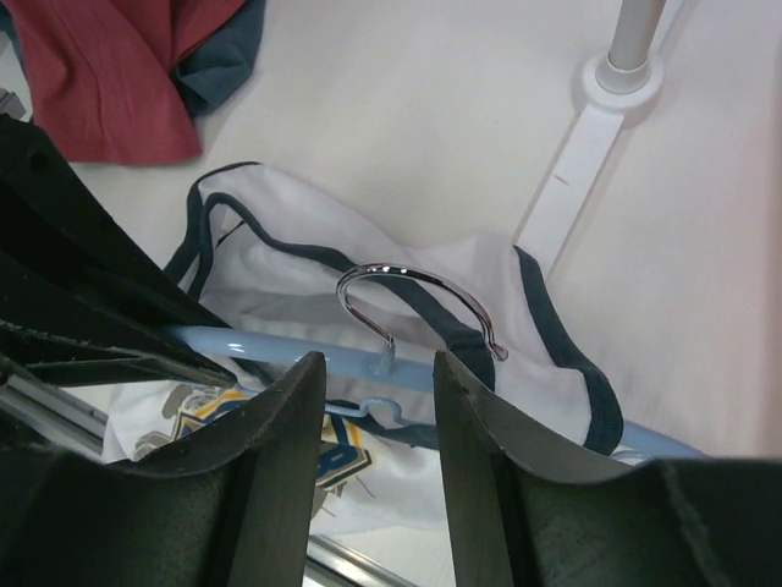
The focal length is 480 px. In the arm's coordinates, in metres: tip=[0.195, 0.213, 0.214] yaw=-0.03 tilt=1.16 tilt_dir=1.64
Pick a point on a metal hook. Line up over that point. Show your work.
Metal hook: at (373, 327)
Going straight down, the gripper lands at: (400, 376)
Gap right in the picture ≈ -0.039 m
Gap up in the picture ≈ 0.046 m
Picture right, in the arm's axes = (cos(yaw), sin(yaw)) = (cos(-0.03), sin(-0.03)) = (1.000, -0.030)
Picture up, in the arm's axes = (-sin(yaw), cos(yaw)) = (0.030, 1.000)
Move = gap right * picture right + gap up * picture up = -0.039 * (1.000, -0.030) + 0.046 * (0.030, 1.000) = (-0.038, 0.047) m
Goal = tip + move = (0.195, 0.213) + (-0.038, 0.047) = (0.157, 0.260) m
Length of the move = sqrt((-0.038)^2 + 0.047^2) = 0.060 m
Lined up to begin with (within 0.02 m)? 0.060 >= 0.02, so no
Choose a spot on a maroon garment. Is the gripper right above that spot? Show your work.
Maroon garment: at (102, 58)
Going straight down, the gripper lands at: (400, 376)
Gap right in the picture ≈ -0.253 m
Gap up in the picture ≈ 0.261 m
Picture right, in the arm's axes = (cos(yaw), sin(yaw)) = (cos(-0.03), sin(-0.03)) = (1.000, -0.030)
Picture up, in the arm's axes = (-sin(yaw), cos(yaw)) = (0.030, 1.000)
Move = gap right * picture right + gap up * picture up = -0.253 * (1.000, -0.030) + 0.261 * (0.030, 1.000) = (-0.245, 0.269) m
Goal = tip + move = (0.195, 0.213) + (-0.245, 0.269) = (-0.050, 0.482) m
Length of the move = sqrt((-0.245)^2 + 0.269^2) = 0.364 m
Lined up (within 0.02 m)? 0.364 >= 0.02, so no
